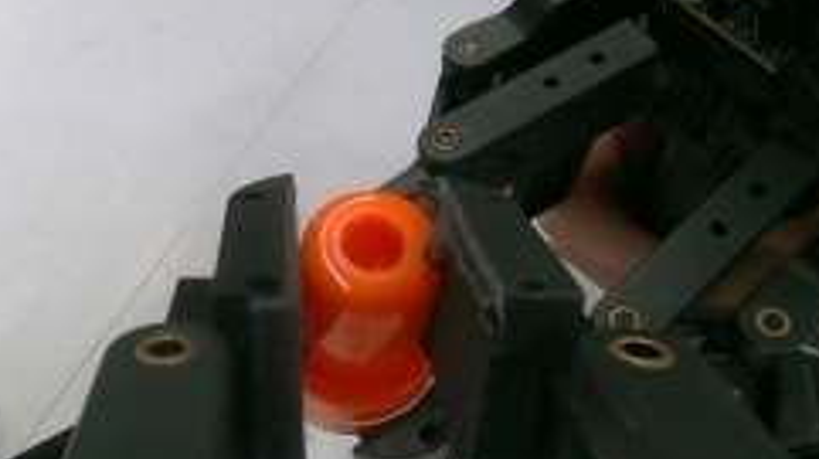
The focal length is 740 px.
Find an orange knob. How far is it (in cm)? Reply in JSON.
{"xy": [368, 280], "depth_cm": 10.2}
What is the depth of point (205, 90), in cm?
30.7
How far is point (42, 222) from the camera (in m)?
0.24
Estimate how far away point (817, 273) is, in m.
0.12
